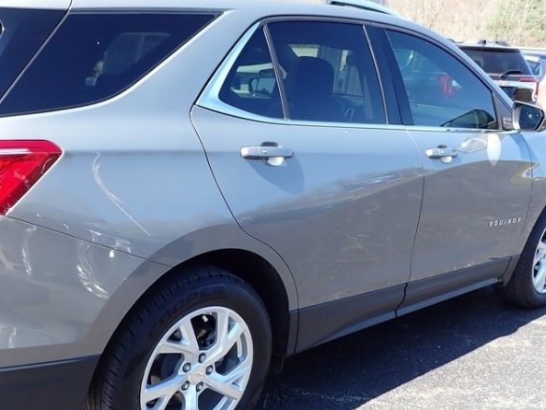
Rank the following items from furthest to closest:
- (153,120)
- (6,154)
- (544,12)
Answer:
(544,12)
(153,120)
(6,154)

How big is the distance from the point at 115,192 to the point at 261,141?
0.69 meters

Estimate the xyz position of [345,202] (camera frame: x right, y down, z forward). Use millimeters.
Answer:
(313, -13, 2909)

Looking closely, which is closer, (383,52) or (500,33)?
(383,52)

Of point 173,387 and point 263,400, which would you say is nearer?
point 173,387

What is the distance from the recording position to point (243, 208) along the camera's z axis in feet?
8.17

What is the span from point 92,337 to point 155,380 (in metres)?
0.42

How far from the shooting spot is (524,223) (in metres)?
4.20

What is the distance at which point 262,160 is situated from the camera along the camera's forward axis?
2582mm

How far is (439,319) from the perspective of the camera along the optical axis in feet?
14.4

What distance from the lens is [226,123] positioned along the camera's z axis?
2.51 meters

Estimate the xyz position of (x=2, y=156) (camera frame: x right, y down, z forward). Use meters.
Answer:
(-0.82, -0.15, 1.93)

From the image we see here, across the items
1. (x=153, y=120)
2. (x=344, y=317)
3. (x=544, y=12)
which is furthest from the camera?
(x=544, y=12)

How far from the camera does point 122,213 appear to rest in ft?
7.01

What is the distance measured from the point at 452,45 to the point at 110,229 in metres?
2.51

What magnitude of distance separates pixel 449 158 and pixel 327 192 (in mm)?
976

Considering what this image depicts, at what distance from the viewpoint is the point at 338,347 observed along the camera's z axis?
3.84 meters

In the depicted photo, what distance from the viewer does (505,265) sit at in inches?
166

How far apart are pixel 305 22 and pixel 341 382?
5.92ft

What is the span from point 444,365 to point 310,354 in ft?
2.39

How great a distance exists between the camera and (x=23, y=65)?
2065mm

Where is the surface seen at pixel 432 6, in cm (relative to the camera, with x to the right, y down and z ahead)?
(1046, -1310, 4451)
